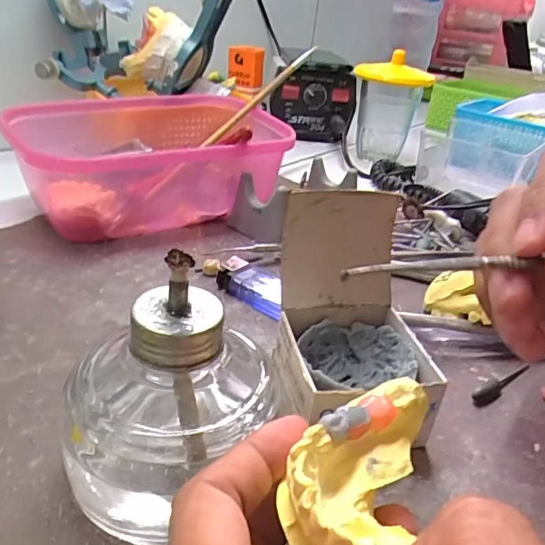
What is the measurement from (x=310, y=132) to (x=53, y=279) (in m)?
0.424

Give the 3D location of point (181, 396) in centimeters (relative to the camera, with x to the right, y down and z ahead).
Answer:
(-2.8, 3.8, 15.5)

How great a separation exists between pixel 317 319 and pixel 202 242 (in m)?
0.151

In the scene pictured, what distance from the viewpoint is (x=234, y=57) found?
0.585 metres

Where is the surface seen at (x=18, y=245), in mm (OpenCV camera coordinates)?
(-161, -17, 323)

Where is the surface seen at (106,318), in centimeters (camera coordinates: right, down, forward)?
(-8.6, 2.4, 26.4)

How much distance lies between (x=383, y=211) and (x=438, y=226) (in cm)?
19.9

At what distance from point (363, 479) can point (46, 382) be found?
0.146 meters

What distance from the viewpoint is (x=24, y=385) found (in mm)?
216

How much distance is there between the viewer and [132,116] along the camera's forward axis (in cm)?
40.7

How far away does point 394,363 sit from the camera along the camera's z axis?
0.717 feet

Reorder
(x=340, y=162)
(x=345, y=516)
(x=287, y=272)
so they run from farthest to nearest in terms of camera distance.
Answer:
(x=340, y=162), (x=287, y=272), (x=345, y=516)

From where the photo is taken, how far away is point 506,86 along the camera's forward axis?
2.716 feet

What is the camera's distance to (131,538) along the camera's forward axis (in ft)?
0.527

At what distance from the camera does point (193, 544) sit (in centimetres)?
10.6

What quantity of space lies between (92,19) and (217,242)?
25.5 centimetres

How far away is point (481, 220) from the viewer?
1.331 ft

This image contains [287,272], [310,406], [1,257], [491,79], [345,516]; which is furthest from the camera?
[491,79]

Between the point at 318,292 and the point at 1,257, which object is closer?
the point at 318,292

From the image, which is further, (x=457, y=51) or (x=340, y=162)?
(x=457, y=51)

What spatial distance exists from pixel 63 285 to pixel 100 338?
53 millimetres

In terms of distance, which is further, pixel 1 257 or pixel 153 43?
pixel 153 43

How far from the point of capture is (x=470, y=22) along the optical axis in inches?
45.26
